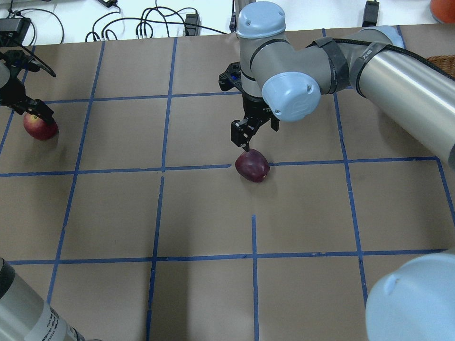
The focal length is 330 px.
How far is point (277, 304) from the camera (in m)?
0.739
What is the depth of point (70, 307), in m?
0.764
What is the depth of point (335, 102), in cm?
94.9
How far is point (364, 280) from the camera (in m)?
0.750
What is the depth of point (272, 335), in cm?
71.3
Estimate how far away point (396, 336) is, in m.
0.225
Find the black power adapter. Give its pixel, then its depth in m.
(371, 11), 1.170 m
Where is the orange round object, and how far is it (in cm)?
(450, 11), 109.7 cm
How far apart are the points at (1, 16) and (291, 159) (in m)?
1.284
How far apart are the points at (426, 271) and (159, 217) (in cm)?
70.9
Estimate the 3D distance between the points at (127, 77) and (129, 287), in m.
0.628
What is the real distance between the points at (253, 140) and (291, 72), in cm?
45.3
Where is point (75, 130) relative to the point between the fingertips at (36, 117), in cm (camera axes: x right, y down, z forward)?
7.9, 3.0, 5.2
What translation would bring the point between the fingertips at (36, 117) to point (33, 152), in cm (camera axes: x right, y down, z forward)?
-3.2, 9.4, 3.7
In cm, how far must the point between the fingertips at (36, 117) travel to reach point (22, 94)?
12.8
